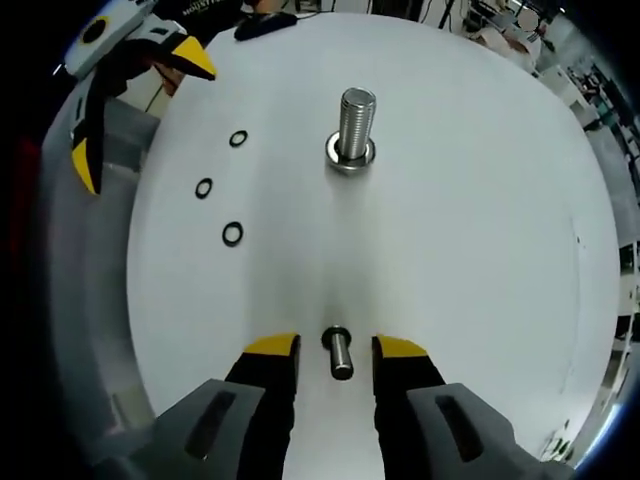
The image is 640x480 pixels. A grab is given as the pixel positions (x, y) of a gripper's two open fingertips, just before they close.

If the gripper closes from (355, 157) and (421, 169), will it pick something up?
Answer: No

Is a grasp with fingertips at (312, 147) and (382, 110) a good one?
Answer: Yes

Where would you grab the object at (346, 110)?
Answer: [[322, 128], [386, 138]]

